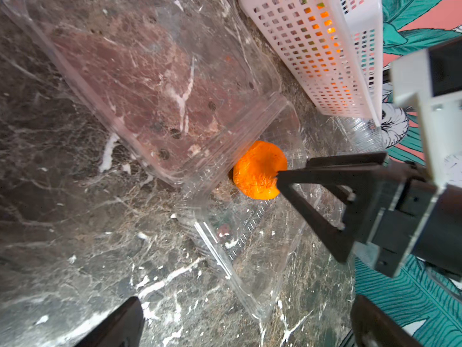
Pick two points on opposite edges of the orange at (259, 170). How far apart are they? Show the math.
Physical span ≈ 5.6 cm
Endpoints: (251, 197), (268, 142)
Span in pixels = √((268 − 251)² + (197 − 142)²) = 58 px
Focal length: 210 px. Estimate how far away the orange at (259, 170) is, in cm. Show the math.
Depth = focal length × physical span ÷ span in pixels = 210 × 5.6 ÷ 58 = 20.3 cm
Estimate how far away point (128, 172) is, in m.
0.156
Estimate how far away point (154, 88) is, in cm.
17.3
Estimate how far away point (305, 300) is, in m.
0.377
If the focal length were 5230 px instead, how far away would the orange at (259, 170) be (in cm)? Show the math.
Depth = focal length × physical span ÷ span in pixels = 5230 × 5.6 ÷ 58 = 505.0 cm
